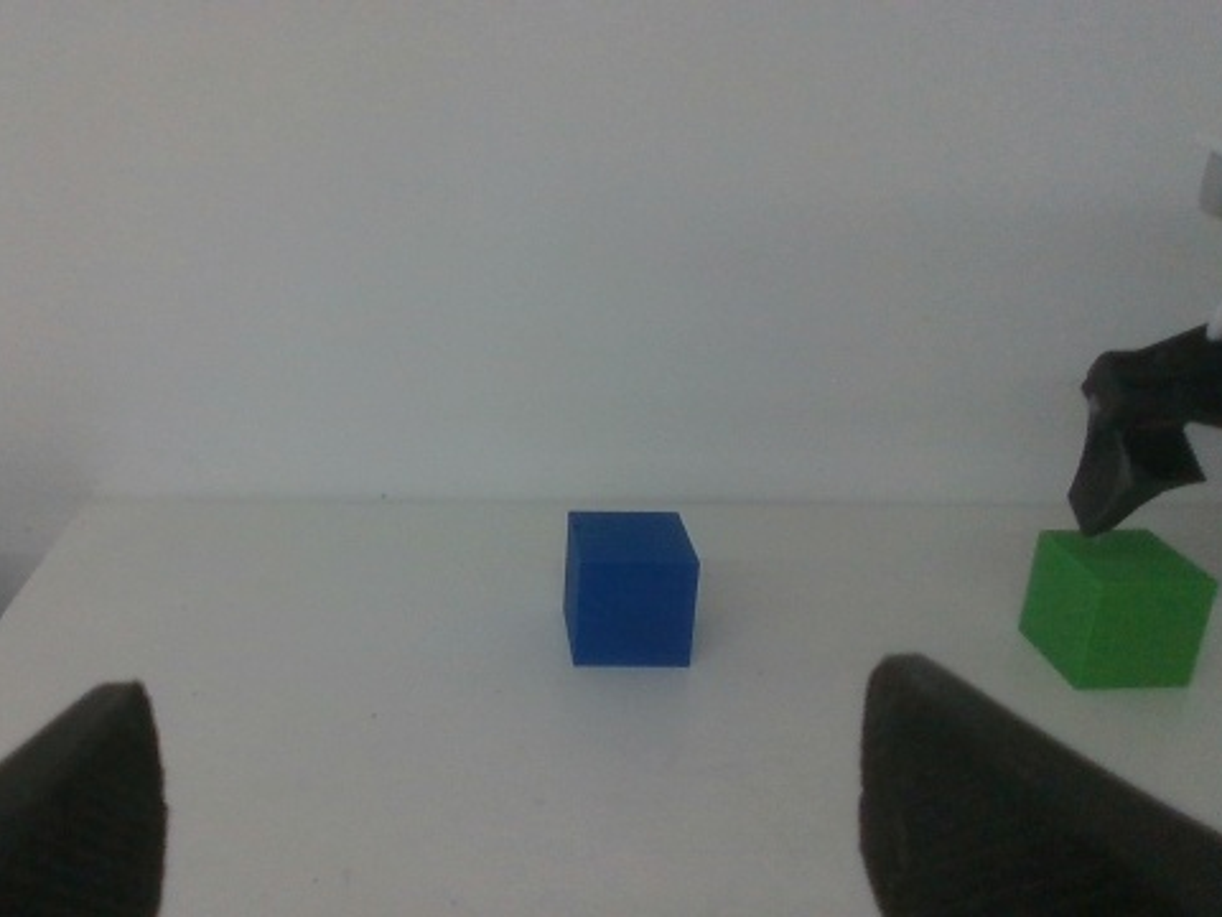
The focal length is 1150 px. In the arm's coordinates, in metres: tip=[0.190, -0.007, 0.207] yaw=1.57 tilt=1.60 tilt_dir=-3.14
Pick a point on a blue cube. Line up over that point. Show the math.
Blue cube: pixel (630, 587)
Spot straight below the gripper: below the picture
Gap right in the picture ≈ 0.059 m
Gap up in the picture ≈ 0.333 m
Picture right, in the arm's axes = (cos(yaw), sin(yaw)) = (cos(1.57), sin(1.57)) = (0.001, 1.000)
Picture up, in the arm's axes = (-sin(yaw), cos(yaw)) = (-1.000, 0.001)
Move = gap right * picture right + gap up * picture up = 0.059 * (0.001, 1.000) + 0.333 * (-1.000, 0.001) = (-0.333, 0.059) m
Goal = tip + move = (0.190, -0.007) + (-0.333, 0.059) = (-0.143, 0.052) m
Distance to move = sqrt((-0.333)^2 + 0.059^2) = 0.338 m
Lined up before the move (within 0.02 m)? 0.338 >= 0.02, so no
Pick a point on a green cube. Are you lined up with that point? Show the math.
Green cube: pixel (1116, 607)
Spot straight below the gripper: below the picture
Gap right in the picture ≈ 0.253 m
Gap up in the picture ≈ 0.315 m
Picture right, in the arm's axes = (cos(yaw), sin(yaw)) = (cos(1.57), sin(1.57)) = (0.001, 1.000)
Picture up, in the arm's axes = (-sin(yaw), cos(yaw)) = (-1.000, 0.001)
Move = gap right * picture right + gap up * picture up = 0.253 * (0.001, 1.000) + 0.315 * (-1.000, 0.001) = (-0.315, 0.253) m
Goal = tip + move = (0.190, -0.007) + (-0.315, 0.253) = (-0.125, 0.246) m
Distance to move = sqrt((-0.315)^2 + 0.253^2) = 0.404 m
Lined up (within 0.02 m)? 0.404 >= 0.02, so no
